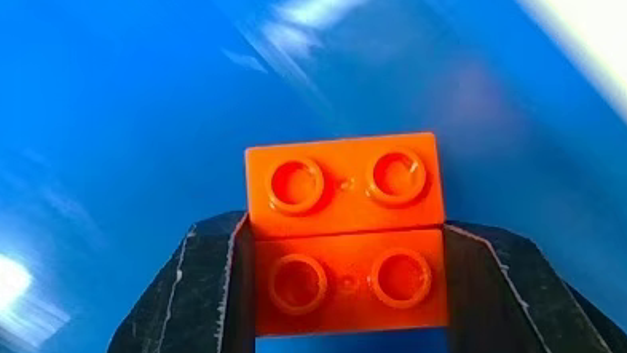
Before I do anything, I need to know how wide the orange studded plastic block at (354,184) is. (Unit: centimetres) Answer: 1.5 cm.
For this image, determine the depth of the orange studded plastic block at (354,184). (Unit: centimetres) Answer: 10.5 cm.
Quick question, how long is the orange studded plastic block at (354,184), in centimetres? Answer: 3.2 cm.
